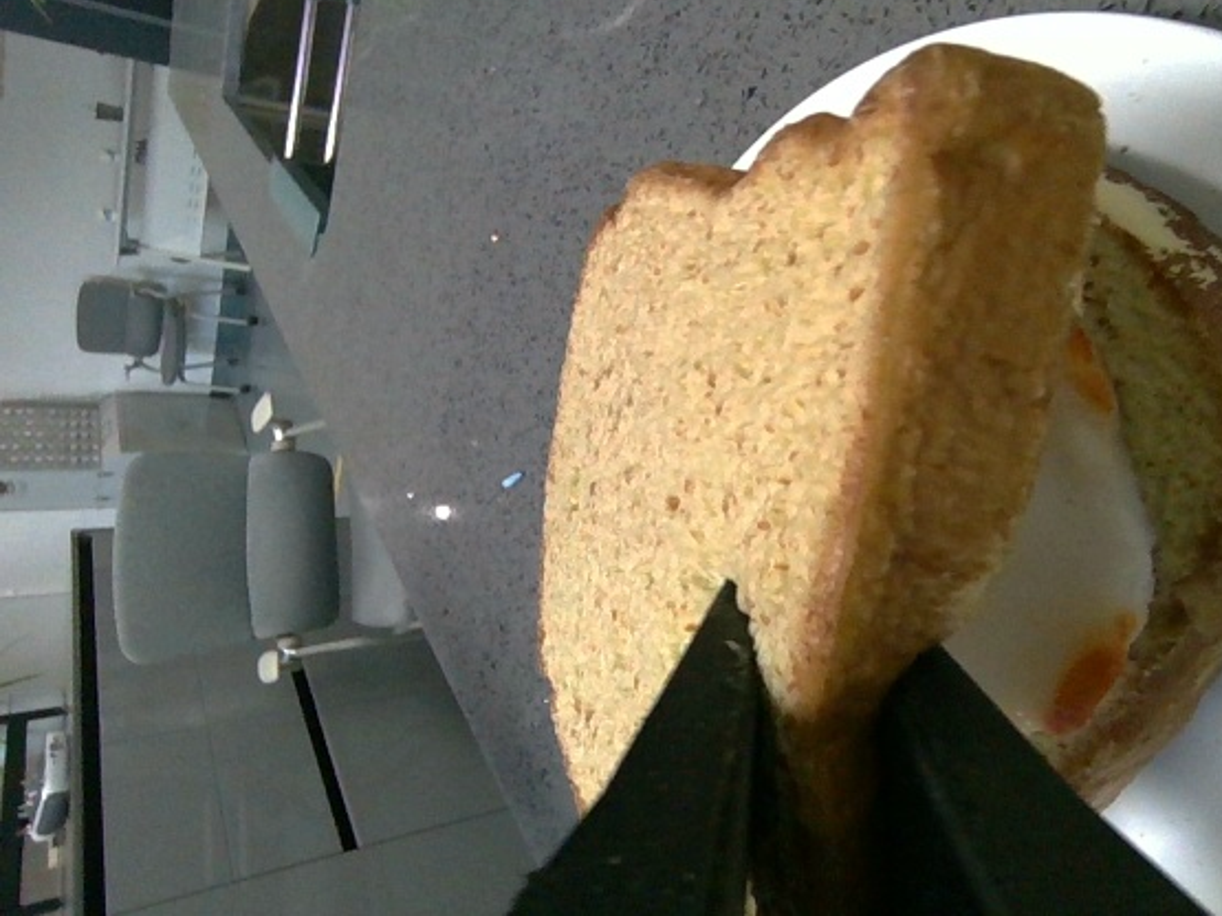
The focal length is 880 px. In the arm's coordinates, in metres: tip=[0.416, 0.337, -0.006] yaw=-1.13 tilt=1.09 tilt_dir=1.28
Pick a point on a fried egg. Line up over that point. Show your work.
Fried egg: at (1079, 544)
Spot straight below the gripper: (1159, 567)
Offset right in the image ≈ 0.012 m (as if seen from straight overhead; perspective puts the point's pixel left of the landing spot)
Offset up in the image ≈ 0.006 m
Image right, in the arm's axes = (cos(yaw), sin(yaw)) = (cos(-1.13), sin(-1.13)) = (0.427, -0.904)
Image up, in the arm's axes = (-sin(yaw), cos(yaw)) = (0.904, 0.427)
Move = offset right × image right + offset up × image up = 0.012 × (0.427, -0.904) + 0.006 × (0.904, 0.427) = (0.011, -0.008) m
New position = tip + move = (0.416, 0.337) + (0.011, -0.008) = (0.427, 0.329) m
Distance to move = √(0.011² + (-0.008)²) = 0.014 m
Lined up to begin with (within 0.02 m)? 0.014 < 0.02, so yes
